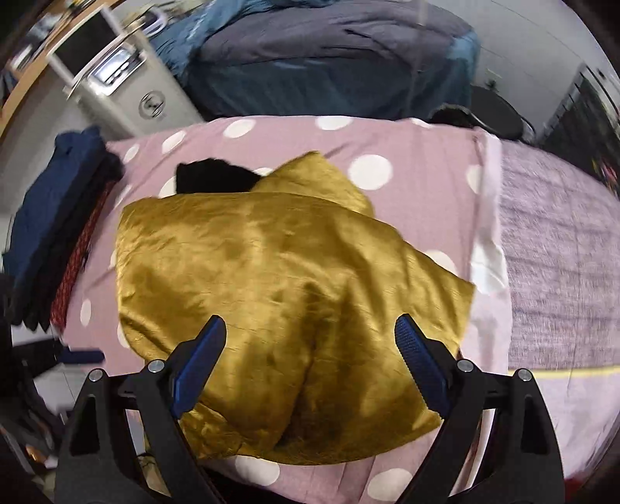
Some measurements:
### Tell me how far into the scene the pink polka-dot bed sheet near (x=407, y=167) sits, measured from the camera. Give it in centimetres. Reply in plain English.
I'd estimate 37.4 cm.

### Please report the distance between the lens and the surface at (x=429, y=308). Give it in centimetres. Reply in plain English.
Around 19.9 cm.

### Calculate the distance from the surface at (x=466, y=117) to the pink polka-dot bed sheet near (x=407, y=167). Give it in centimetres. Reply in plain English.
About 68.8 cm, straight-line.

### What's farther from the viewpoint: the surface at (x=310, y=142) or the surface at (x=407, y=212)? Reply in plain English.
The surface at (x=310, y=142), I'd say.

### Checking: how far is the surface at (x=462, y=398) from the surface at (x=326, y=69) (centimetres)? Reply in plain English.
94.1 cm

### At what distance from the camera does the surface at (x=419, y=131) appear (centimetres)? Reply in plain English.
The camera is 39.3 cm from the surface at (x=419, y=131).

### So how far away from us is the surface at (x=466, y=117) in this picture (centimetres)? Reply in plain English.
68.9 cm, roughly.

